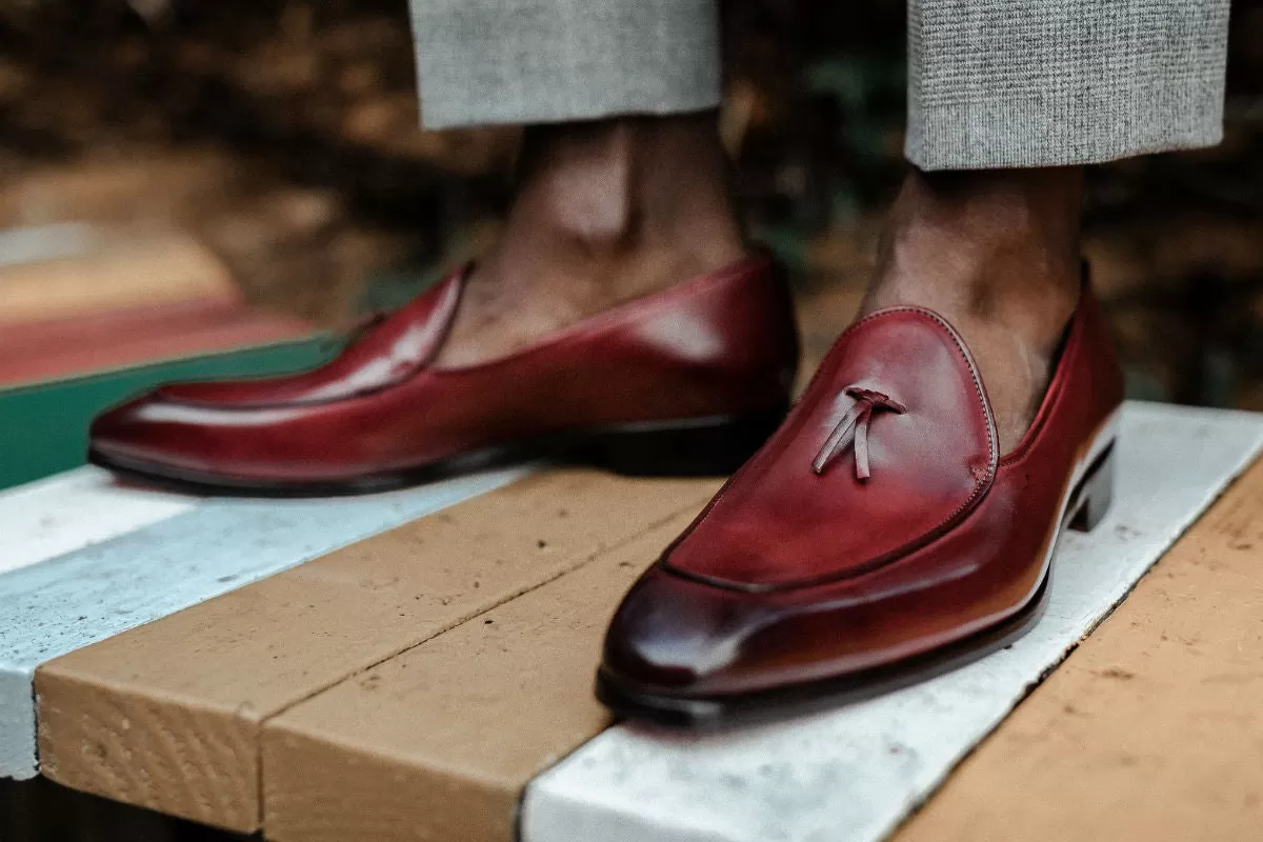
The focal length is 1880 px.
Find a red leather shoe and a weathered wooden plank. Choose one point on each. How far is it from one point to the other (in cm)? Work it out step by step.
Red leather shoe: at (494, 409), depth ~ 77.9 cm
Weathered wooden plank: at (314, 638), depth ~ 62.1 cm
Gap across the image ~ 9.0 cm
Depth gap = 77.9 - 62.1 = 15.8 cm
Distance = sqrt(gap across the image**2 + depth gap**2) = sqrt(9.0**2 + 15.8**2) = 18.2 cm
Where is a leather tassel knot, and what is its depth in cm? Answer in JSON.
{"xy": [855, 429], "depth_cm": 59.9}
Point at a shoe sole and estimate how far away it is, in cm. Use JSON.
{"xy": [562, 447], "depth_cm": 79.3}
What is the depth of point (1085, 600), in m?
0.636
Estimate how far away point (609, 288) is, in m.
0.784
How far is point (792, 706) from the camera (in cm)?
55.3
